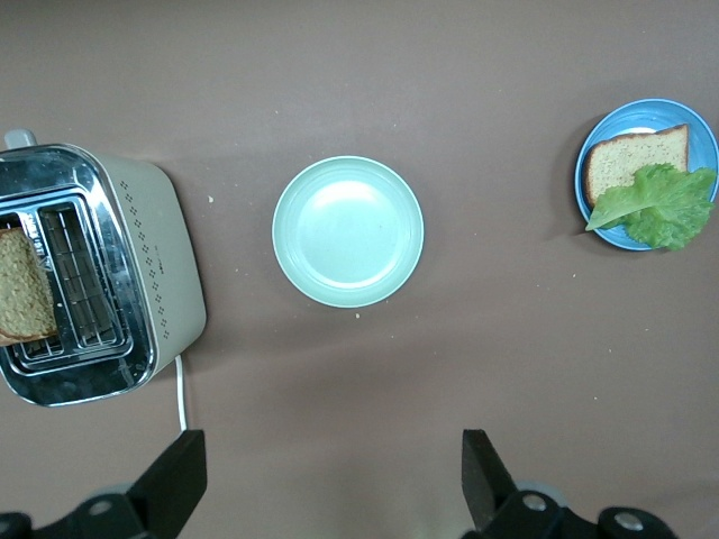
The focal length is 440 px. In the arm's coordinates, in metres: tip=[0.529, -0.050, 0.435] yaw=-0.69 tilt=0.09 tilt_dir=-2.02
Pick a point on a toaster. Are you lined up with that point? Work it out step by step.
Toaster: pixel (101, 216)
Spot straight below the gripper: (348, 264)
Offset right in the image ≈ -0.227 m
Offset up in the image ≈ 0.077 m
Image right, in the arm's axes = (cos(yaw), sin(yaw)) = (cos(-0.69), sin(-0.69)) = (0.771, -0.637)
Image up, in the arm's axes = (-sin(yaw), cos(yaw)) = (0.637, 0.771)
Move = offset right * image right + offset up * image up = -0.227 * (0.771, -0.637) + 0.077 * (0.637, 0.771) = (-0.126, 0.204) m
Target = tip + move = (0.529, -0.050) + (-0.126, 0.204) = (0.403, 0.154) m
Distance to move = sqrt((-0.126)^2 + 0.204^2) = 0.240 m
Lined up (within 0.02 m)? 0.240 >= 0.02, so no
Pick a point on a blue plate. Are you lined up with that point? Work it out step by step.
Blue plate: pixel (348, 227)
Spot straight below the gripper: (348, 264)
Offset right in the image ≈ 0.001 m
Offset up in the image ≈ 0.050 m
Image right, in the arm's axes = (cos(yaw), sin(yaw)) = (cos(-0.69), sin(-0.69)) = (0.771, -0.637)
Image up, in the arm's axes = (-sin(yaw), cos(yaw)) = (0.637, 0.771)
Move = offset right * image right + offset up * image up = 0.001 * (0.771, -0.637) + 0.050 * (0.637, 0.771) = (0.033, 0.038) m
Target = tip + move = (0.529, -0.050) + (0.033, 0.038) = (0.562, -0.012) m
Distance to move = sqrt(0.033^2 + 0.038^2) = 0.050 m
Lined up (within 0.02 m)? 0.050 >= 0.02, so no
